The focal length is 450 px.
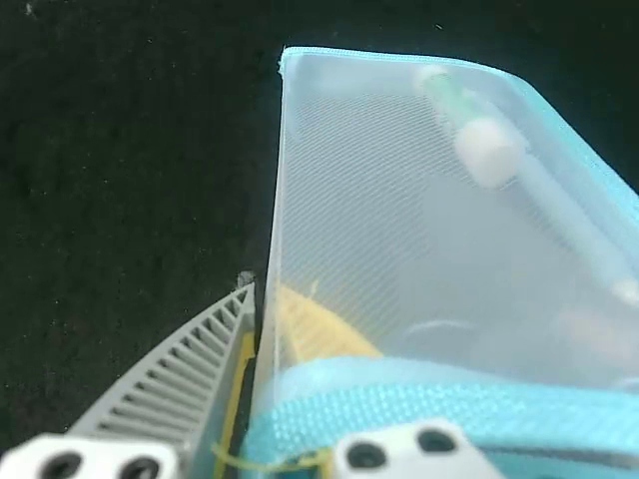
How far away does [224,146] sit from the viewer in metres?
0.28

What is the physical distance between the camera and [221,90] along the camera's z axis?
28.2cm

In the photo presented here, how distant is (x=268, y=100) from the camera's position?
280 mm

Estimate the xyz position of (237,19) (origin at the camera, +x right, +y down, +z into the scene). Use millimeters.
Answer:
(-45, -134, 288)

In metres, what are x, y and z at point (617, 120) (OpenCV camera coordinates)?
(0.186, -0.067, 0.272)

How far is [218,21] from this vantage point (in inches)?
11.35

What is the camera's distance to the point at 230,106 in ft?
0.92

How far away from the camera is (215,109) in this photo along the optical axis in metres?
0.28

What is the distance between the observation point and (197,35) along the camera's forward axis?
0.943ft

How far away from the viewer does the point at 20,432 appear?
0.25m

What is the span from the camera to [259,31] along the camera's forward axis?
0.29 meters
